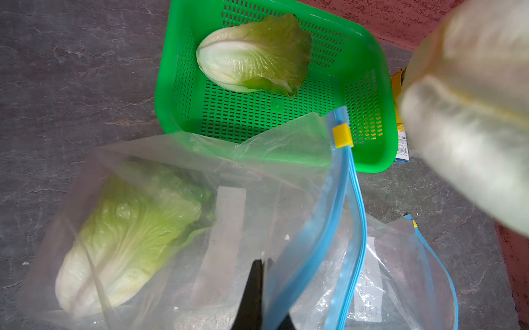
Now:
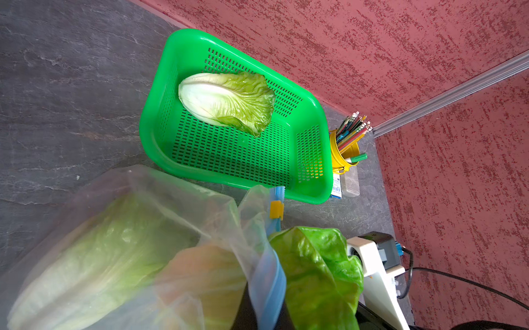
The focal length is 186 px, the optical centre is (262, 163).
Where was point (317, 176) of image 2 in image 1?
[375, 136]
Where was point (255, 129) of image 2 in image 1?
[289, 88]
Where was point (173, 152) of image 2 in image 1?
[202, 130]
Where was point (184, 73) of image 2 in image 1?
[201, 35]
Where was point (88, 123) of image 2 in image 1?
[119, 110]
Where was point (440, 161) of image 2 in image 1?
out of view
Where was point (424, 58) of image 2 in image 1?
out of view
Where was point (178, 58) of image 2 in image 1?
[190, 17]
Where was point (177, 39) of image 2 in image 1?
out of view
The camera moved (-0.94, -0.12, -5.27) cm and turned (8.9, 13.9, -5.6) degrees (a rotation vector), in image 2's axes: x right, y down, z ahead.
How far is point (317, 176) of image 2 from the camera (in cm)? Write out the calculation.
In image 1: (375, 136)
Lens distortion: small
Corrected for the turn = (375, 136) rotated by (-8.9, -13.9, 5.6) degrees = (320, 174)
Shift in x = 320 - 317 = 3 px, too small to triangulate
Depth: about 43.6 cm
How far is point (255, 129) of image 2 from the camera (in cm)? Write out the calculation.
In image 1: (289, 88)
Lens distortion: small
Corrected for the turn = (289, 88) rotated by (-8.9, -13.9, 5.6) degrees = (249, 121)
Shift in y = 121 - 129 = -8 px, too small to triangulate
Depth: about 36.9 cm
